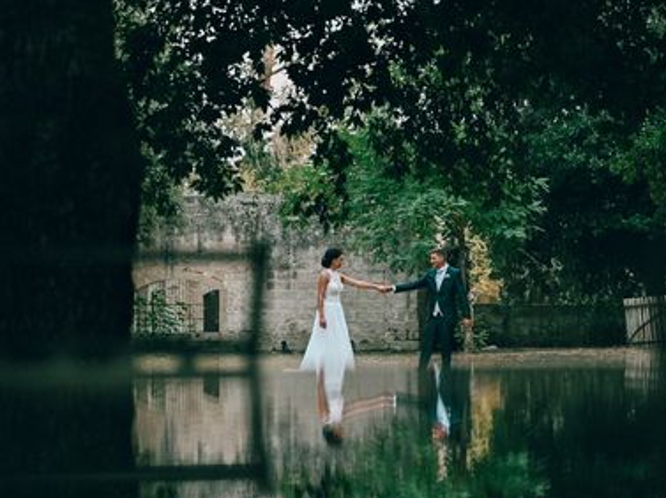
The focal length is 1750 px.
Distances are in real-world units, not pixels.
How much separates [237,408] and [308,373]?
949cm

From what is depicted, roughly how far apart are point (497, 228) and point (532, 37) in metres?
20.7

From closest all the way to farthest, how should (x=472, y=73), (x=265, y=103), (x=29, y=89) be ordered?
(x=29, y=89), (x=265, y=103), (x=472, y=73)

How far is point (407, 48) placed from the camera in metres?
16.6

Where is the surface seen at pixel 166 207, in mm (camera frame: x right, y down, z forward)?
(-1931, -484, 20501)

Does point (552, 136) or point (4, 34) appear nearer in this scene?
point (4, 34)

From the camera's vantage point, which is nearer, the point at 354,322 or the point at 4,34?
the point at 4,34

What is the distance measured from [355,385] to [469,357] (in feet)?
42.9

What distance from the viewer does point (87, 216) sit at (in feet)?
32.6

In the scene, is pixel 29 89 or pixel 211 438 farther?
pixel 211 438

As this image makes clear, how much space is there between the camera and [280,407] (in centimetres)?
1770

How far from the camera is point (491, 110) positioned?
19.5 m

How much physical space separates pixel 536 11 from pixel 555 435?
4.37 metres

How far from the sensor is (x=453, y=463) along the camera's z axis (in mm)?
10858

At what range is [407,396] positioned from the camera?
19648 millimetres

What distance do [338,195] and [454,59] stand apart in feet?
8.12

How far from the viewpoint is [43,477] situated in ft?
31.5

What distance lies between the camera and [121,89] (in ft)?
33.3

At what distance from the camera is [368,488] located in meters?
9.36

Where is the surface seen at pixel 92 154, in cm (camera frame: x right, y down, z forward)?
(-135, -53, 992)

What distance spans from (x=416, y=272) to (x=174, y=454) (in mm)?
28820

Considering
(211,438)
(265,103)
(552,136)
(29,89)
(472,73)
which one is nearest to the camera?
(29,89)

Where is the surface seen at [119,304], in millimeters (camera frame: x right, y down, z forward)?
(-1225, 319, 10118)
